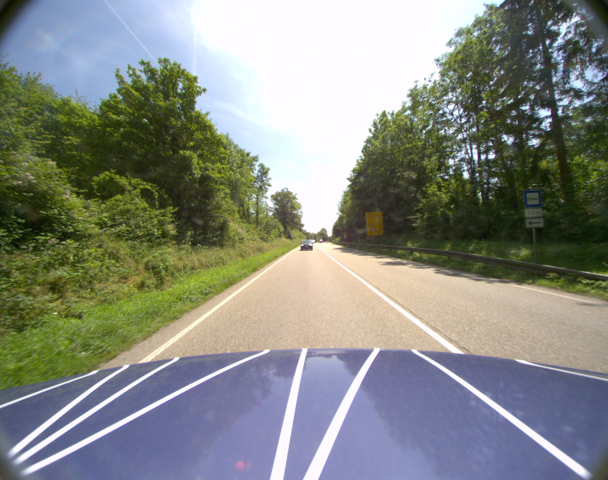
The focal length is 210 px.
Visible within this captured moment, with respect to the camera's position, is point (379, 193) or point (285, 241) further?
point (285, 241)

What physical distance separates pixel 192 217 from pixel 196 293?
34.5 ft

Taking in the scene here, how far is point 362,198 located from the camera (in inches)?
1250

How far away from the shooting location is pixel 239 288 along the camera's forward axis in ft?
25.0

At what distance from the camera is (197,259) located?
12.4m

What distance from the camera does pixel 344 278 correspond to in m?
8.92

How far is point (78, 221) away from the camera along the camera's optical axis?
23.3ft

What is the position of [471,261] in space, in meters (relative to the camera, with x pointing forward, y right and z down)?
(9.31, 7.25, 0.85)

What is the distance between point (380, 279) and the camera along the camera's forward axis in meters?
8.50

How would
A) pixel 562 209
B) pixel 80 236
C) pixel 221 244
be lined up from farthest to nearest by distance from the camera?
pixel 221 244
pixel 562 209
pixel 80 236

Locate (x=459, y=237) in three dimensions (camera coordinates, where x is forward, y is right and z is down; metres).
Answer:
(16.43, 11.87, -0.38)

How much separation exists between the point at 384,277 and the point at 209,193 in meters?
14.2

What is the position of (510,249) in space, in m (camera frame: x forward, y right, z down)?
(11.19, 10.74, 0.38)

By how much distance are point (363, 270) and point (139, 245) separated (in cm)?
1043

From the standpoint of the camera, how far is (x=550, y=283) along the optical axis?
616 cm

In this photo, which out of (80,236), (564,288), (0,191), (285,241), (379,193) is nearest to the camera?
(0,191)

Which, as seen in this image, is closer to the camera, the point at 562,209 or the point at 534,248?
the point at 534,248

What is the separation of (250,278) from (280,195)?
210 ft

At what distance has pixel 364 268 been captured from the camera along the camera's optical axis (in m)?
11.8

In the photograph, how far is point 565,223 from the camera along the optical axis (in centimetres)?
962

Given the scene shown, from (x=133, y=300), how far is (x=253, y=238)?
2401 cm

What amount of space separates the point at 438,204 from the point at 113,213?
2104cm
